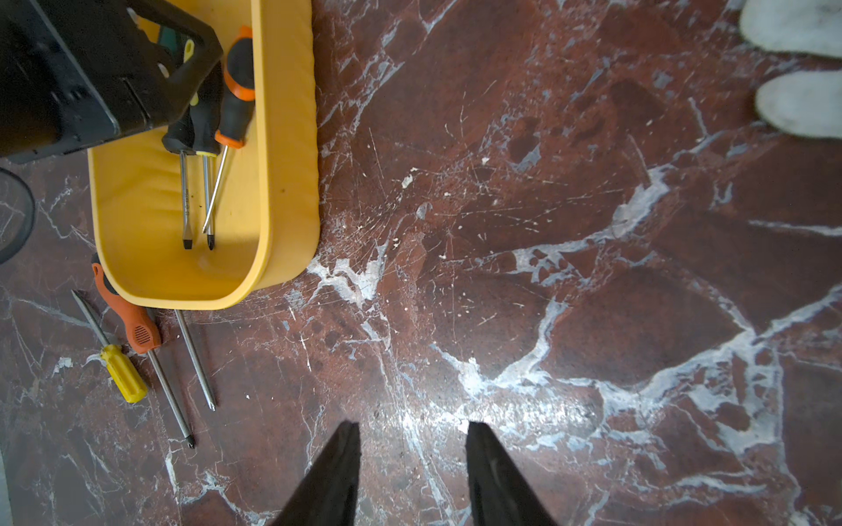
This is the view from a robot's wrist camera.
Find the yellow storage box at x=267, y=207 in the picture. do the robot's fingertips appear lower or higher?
lower

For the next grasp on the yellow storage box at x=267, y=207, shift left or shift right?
left

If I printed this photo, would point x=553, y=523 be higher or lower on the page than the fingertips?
lower

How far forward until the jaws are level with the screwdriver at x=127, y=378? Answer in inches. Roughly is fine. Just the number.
6

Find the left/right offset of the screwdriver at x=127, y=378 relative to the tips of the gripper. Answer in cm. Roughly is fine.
29 left

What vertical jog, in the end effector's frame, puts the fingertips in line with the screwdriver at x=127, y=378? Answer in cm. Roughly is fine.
14 down

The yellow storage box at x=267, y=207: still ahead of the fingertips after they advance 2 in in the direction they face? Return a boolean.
true

